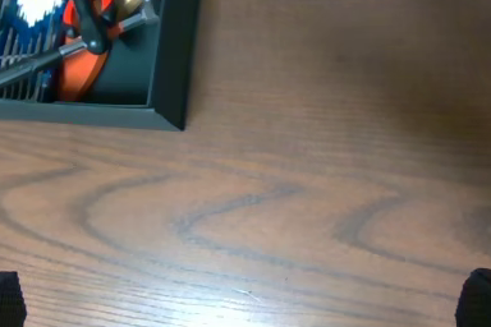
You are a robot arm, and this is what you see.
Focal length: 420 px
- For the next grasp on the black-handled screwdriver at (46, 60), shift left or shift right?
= left
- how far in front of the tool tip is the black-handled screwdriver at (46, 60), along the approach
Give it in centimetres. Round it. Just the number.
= 29
